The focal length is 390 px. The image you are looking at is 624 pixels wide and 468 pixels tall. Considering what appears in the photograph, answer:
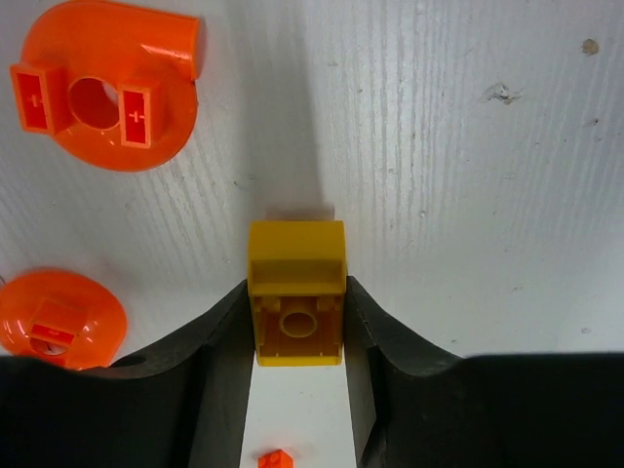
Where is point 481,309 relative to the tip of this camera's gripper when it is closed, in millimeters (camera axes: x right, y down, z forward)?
(78, 13, 18)

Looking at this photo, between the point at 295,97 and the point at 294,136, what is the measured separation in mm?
12

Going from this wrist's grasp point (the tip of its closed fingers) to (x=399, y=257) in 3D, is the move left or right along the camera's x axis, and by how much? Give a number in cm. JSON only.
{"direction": "right", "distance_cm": 3.8}

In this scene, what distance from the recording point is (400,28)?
10.6cm

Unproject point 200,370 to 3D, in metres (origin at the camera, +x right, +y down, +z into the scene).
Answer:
(-0.022, 0.025, 0.073)

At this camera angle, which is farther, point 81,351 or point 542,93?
point 81,351

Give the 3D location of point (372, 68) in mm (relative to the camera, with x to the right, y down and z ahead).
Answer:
(17, -49, 112)

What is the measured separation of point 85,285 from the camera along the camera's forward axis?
0.143 metres

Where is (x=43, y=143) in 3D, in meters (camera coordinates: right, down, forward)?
(-0.083, -0.028, 0.116)

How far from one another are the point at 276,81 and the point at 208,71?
0.019 meters

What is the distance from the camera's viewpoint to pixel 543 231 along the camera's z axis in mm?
147

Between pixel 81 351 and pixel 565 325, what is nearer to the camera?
pixel 81 351

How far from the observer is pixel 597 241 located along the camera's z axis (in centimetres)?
15.2

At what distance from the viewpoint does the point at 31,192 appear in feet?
0.408

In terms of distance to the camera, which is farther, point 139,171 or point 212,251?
point 212,251

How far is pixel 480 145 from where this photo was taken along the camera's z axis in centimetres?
12.7

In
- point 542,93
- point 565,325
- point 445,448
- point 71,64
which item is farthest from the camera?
point 565,325

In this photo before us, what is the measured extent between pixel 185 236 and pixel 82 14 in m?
0.071

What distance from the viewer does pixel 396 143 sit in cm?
12.4

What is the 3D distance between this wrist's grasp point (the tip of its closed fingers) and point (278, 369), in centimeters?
5.2

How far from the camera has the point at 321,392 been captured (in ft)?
0.621

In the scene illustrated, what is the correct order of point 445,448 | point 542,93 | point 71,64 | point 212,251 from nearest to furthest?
point 445,448
point 71,64
point 542,93
point 212,251

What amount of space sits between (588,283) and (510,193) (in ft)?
0.213

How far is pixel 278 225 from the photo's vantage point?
0.126m

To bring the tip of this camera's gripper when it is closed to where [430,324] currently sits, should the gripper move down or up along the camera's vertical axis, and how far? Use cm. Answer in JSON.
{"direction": "down", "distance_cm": 1.9}

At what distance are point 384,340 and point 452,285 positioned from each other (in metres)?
0.085

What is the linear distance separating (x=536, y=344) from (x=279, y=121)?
160 mm
